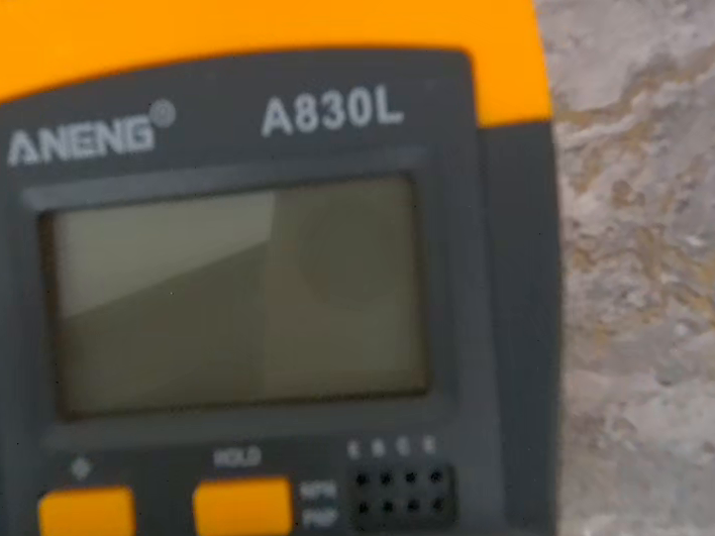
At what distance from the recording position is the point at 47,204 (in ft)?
0.23

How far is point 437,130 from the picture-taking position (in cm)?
7.1

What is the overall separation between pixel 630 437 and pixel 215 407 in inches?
2.49

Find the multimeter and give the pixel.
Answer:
[231,299]

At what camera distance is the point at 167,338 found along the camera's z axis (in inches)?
2.79

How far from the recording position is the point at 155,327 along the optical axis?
7.1 cm

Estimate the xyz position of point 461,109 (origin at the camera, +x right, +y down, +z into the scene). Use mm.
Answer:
(10, -15, 71)

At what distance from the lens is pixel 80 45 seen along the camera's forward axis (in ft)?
0.23

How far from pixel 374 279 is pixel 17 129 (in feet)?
0.13

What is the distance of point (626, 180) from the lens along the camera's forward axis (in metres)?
0.10

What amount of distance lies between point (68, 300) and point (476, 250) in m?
0.04

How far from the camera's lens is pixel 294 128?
7.0cm

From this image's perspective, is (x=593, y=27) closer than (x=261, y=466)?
No

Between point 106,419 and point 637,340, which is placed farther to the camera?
point 637,340

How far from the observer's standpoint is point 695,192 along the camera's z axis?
0.330 feet

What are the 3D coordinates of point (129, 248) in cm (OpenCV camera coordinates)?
(-2.5, -0.2, 7.1)

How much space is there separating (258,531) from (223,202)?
0.03 metres
